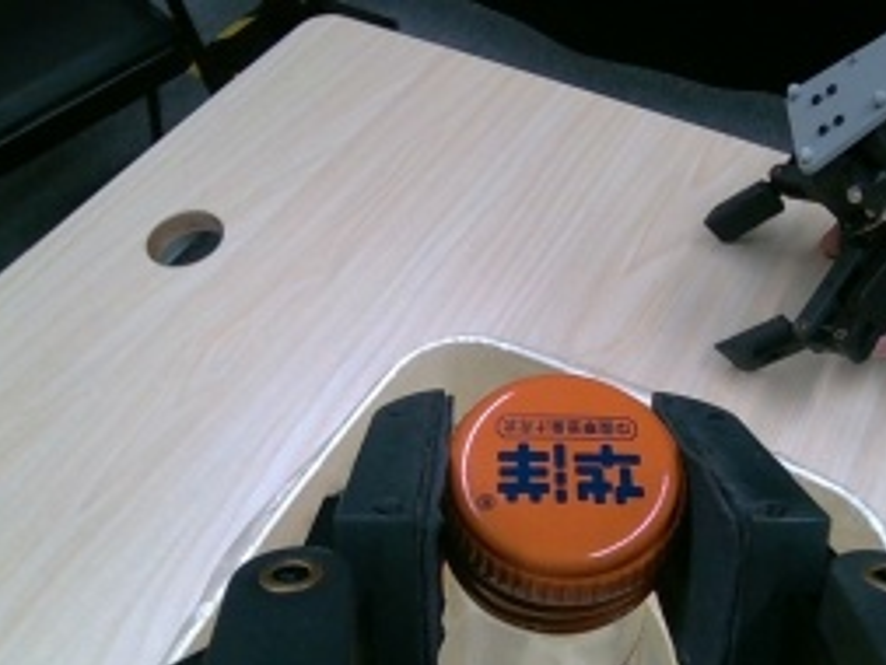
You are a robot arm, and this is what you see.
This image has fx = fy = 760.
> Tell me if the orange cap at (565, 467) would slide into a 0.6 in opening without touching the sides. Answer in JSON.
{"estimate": false}
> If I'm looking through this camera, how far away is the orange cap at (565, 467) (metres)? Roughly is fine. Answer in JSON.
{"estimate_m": 0.09}
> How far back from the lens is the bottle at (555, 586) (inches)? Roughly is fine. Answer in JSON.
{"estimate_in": 3}
